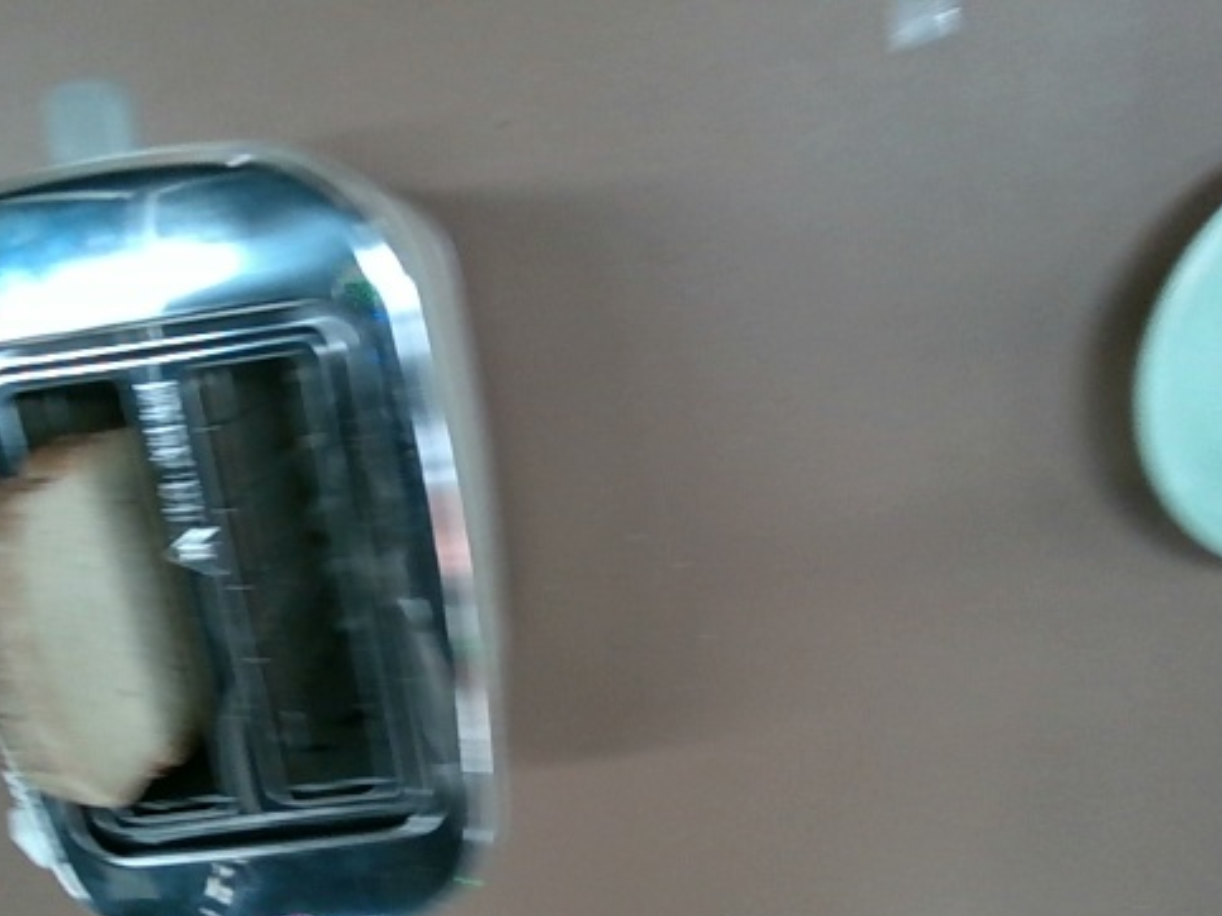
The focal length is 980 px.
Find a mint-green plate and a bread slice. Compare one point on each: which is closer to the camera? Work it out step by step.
Mint-green plate: pixel (1220, 352), depth ≈ 43.5 cm
Bread slice: pixel (79, 636), depth ≈ 27.9 cm
Comparison: 27.9 < 43.5
Answer: bread slice
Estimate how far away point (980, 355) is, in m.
0.445
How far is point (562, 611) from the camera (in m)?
0.487
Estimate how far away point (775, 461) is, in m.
0.462
